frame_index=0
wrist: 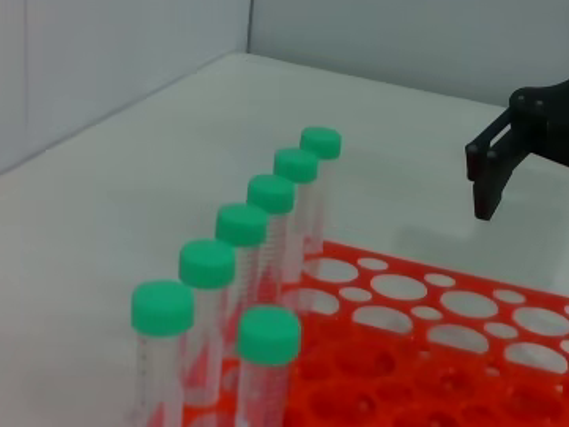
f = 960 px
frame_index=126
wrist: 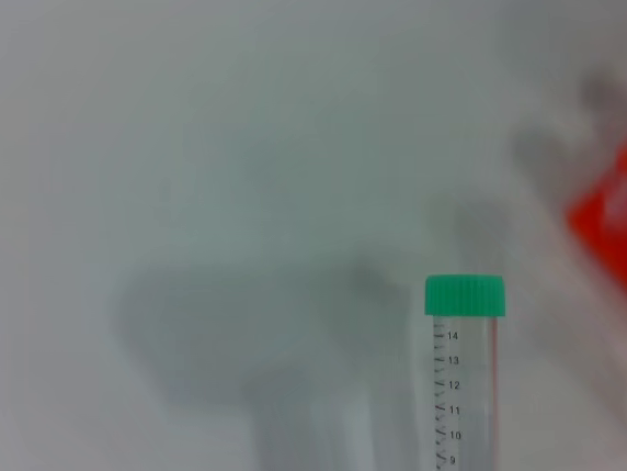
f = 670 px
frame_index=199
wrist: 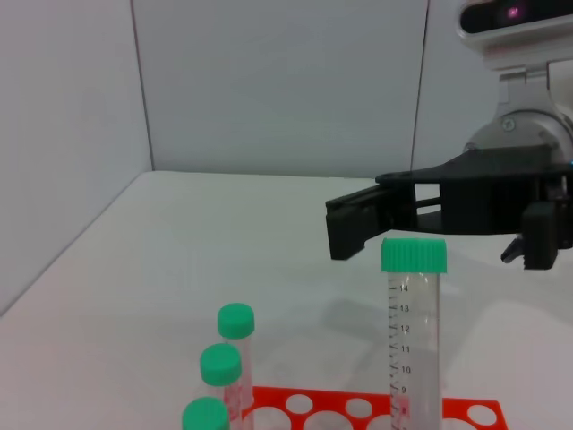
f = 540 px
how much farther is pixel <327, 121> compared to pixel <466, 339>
291 millimeters

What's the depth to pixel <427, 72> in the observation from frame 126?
279 millimeters

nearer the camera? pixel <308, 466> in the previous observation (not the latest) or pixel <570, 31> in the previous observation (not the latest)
pixel <308, 466> in the previous observation (not the latest)

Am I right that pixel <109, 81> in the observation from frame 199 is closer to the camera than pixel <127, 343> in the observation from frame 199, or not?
no

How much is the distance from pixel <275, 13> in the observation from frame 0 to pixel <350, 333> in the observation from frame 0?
609 millimeters

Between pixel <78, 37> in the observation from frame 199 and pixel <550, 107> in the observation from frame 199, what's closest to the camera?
pixel <550, 107> in the observation from frame 199

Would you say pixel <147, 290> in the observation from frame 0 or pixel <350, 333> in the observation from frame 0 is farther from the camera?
pixel <350, 333> in the observation from frame 0

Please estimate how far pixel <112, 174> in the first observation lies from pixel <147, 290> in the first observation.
373 millimeters

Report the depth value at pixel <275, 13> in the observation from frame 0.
994 millimeters

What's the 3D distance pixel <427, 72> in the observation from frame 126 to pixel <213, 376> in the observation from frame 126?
150 millimeters

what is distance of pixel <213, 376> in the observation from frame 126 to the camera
241 millimeters

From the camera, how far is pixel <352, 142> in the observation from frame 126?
269 millimeters

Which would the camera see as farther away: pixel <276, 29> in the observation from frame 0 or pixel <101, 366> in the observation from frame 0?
pixel <276, 29> in the observation from frame 0

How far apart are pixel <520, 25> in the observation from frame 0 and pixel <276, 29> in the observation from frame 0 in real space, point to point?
251 millimeters

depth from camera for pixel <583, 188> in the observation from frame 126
266 millimeters

